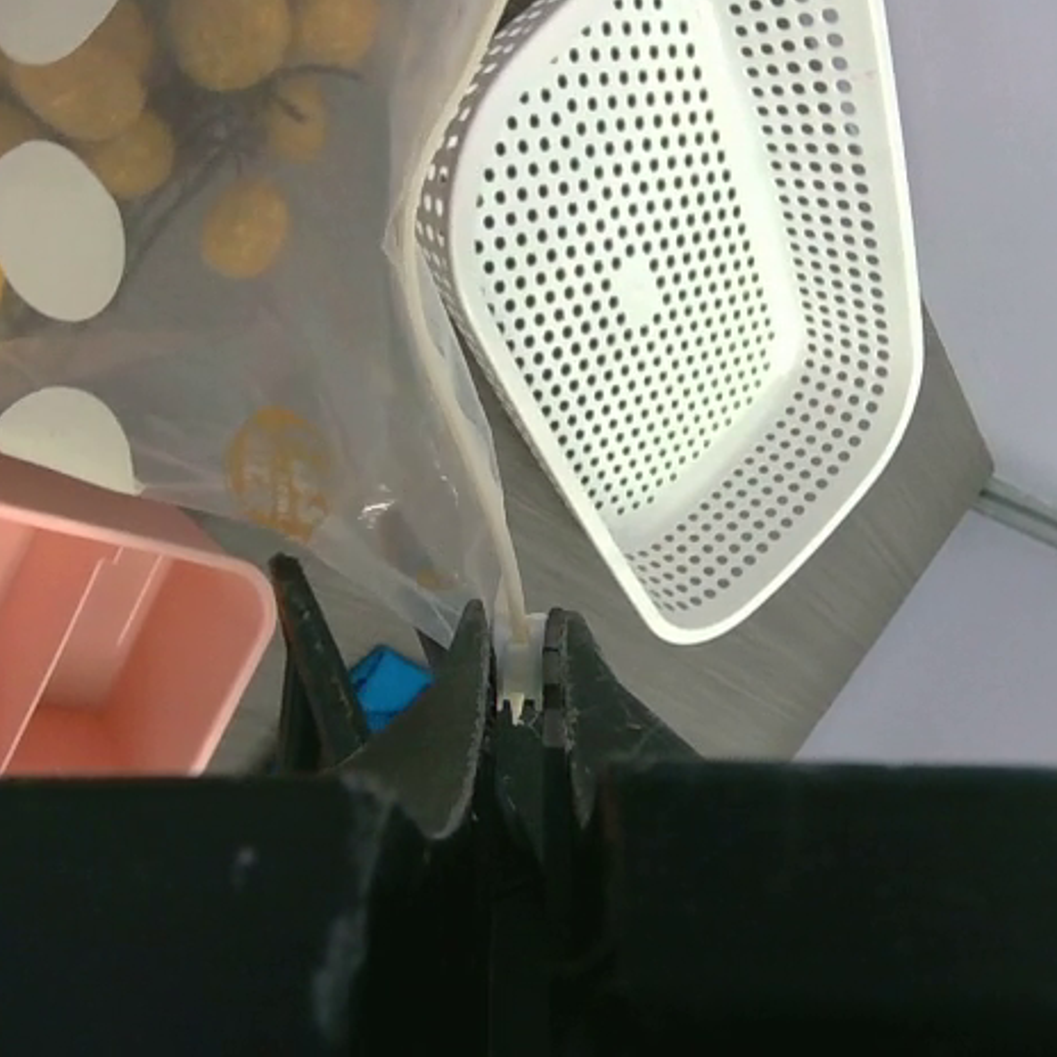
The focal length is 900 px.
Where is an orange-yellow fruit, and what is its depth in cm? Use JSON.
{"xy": [247, 224], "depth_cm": 17.9}
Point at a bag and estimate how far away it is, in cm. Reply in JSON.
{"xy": [121, 258], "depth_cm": 18.4}
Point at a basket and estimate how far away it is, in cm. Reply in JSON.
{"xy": [668, 231], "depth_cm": 47.9}
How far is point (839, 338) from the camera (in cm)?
55.8
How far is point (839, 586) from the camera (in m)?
0.79
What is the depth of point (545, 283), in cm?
44.6
